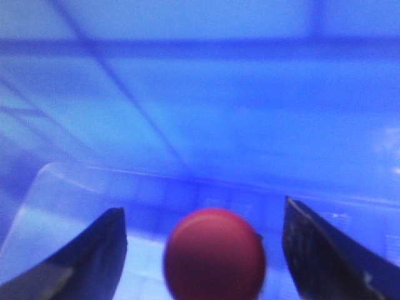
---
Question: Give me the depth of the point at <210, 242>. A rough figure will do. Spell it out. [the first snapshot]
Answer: one hundred ten millimetres

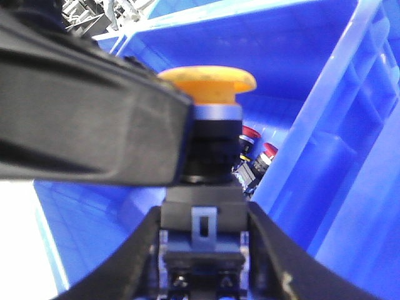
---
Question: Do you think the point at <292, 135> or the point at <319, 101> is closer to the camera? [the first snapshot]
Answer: the point at <319, 101>

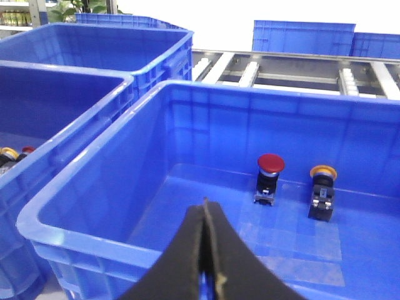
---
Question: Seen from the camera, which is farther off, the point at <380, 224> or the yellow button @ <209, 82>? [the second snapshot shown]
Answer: the point at <380, 224>

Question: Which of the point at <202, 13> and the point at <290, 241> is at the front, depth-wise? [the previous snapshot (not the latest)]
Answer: the point at <290, 241>

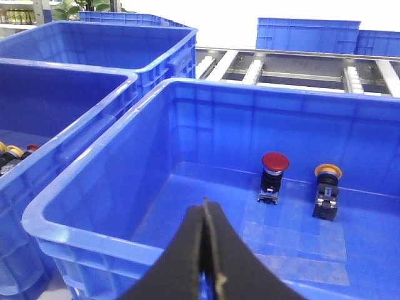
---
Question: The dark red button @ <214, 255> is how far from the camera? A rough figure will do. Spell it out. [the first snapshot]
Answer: one hundred eight millimetres

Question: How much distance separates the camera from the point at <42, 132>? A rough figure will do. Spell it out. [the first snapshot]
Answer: one hundred sixty-eight millimetres

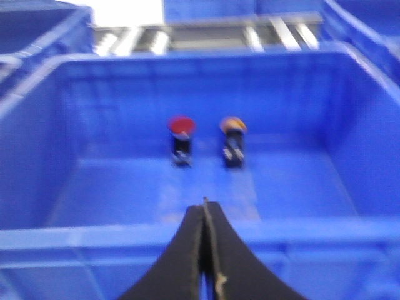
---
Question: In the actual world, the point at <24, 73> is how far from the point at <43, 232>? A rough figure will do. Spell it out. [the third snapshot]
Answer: four hundred nine millimetres

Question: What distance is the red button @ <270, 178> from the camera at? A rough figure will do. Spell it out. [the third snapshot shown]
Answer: four hundred twenty-seven millimetres

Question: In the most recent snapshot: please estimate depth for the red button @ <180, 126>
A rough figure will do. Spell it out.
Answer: four hundred thirty millimetres

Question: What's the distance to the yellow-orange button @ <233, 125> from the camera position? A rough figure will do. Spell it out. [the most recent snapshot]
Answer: four hundred seventy-eight millimetres

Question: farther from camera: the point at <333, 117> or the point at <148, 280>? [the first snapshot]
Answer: the point at <148, 280>

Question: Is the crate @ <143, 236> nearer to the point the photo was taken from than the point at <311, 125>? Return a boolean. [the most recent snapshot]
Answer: true

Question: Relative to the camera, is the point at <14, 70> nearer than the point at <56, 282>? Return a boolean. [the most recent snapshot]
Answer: false

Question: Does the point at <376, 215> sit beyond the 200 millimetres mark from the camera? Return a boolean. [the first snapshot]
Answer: false

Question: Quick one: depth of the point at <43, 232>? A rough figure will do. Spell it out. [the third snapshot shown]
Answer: two hundred twenty-six millimetres

